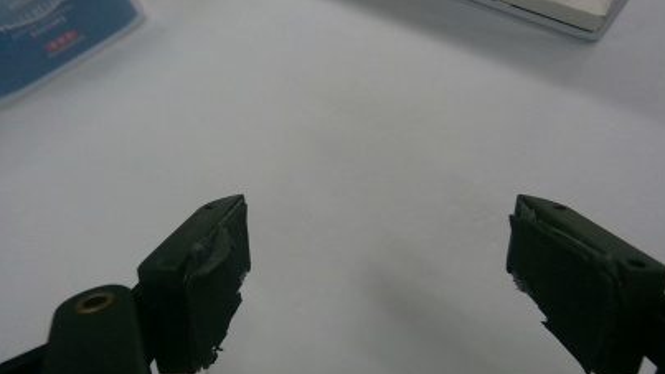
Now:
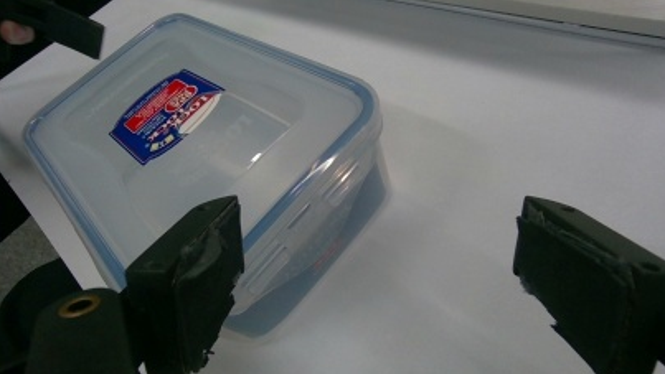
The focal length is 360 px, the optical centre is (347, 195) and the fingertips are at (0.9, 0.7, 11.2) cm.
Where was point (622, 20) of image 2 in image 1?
[548, 5]
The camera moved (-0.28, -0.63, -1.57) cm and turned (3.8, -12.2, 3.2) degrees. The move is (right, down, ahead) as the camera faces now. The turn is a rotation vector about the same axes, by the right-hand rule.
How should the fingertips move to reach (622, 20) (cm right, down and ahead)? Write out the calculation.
In image 1: (548, 5)
Lens distortion: small
With the camera's turn undone = (548, 5) rotated by (-3.8, 12.2, -3.2) degrees = (641, -6)
Disparity in y = -6 - 20 = -26 px
Pixels from centre = -6 - 195 = -201 px
Depth = (focal length * move down - pixels from centre * move ahead) / disparity = (360 * (-0.63) - (-201) * (-1.57)) / (-26) = (-226.8 - 315.57) / (-26) = -542.37 / (-26) = 20.9 cm
Right of the camera: about 16.2 cm
Down from the camera: about -10.3 cm
From the fingertips = (right, down, depth) - fingertips = (16.2, -10.3, 20.9) - (0.9, 0.7, 11.2) = (15.3, -11.0, 9.7) cm
Would closing now pinch that exact spot? no
